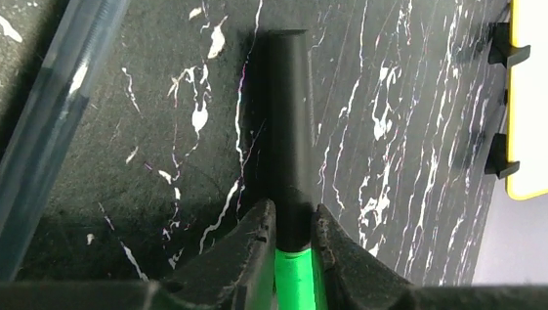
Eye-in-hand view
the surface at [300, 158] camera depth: 0.14 meters
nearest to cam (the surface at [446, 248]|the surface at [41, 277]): The surface at [41, 277]
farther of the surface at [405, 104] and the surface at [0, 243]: The surface at [405, 104]
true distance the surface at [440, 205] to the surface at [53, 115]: 0.36 meters
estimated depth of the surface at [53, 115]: 0.08 meters
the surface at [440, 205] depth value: 0.38 meters
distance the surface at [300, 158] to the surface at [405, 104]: 0.14 meters
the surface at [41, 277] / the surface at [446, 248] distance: 0.43 meters
